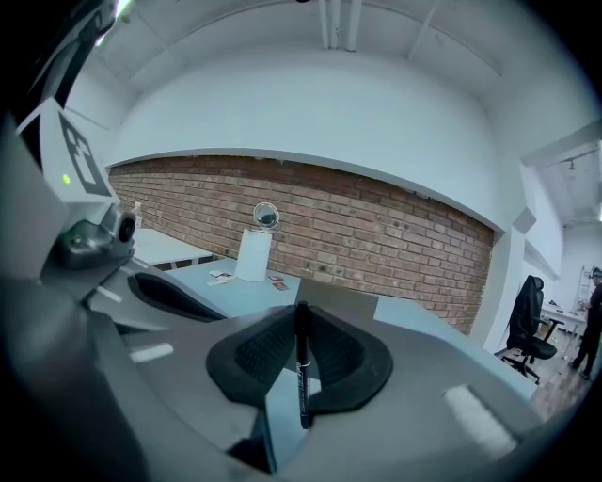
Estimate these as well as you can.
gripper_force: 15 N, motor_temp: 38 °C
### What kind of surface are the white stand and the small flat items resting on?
A pale blue tabletop

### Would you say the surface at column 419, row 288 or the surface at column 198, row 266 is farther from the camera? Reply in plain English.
Between the surface at column 419, row 288 and the surface at column 198, row 266, the object deeper in the scene is the surface at column 419, row 288.

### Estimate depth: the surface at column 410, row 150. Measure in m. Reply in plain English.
From where the picture was taken, the surface at column 410, row 150 is about 0.622 m away.

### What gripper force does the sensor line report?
15 N

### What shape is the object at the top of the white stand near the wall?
It is round.

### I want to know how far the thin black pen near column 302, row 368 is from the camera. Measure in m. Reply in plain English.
Measured from the camera, the thin black pen near column 302, row 368 is 0.105 m away.

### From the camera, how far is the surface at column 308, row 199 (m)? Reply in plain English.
The depth of the surface at column 308, row 199 is 0.793 m.

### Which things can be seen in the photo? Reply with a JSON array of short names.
["gripper", "pen", "table", "white stand with round top", "brick wall", "office chair", "person"]

